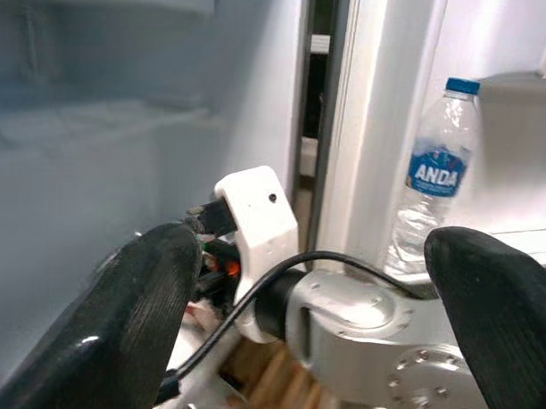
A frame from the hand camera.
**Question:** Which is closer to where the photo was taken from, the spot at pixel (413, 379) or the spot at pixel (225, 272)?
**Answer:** the spot at pixel (413, 379)

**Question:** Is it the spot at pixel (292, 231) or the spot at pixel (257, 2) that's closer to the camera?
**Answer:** the spot at pixel (292, 231)

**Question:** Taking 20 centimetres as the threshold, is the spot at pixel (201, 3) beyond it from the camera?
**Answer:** yes

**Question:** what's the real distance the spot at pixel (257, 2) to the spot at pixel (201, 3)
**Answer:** around 6.2 centimetres

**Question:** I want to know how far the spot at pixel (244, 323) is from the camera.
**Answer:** around 24.0 centimetres

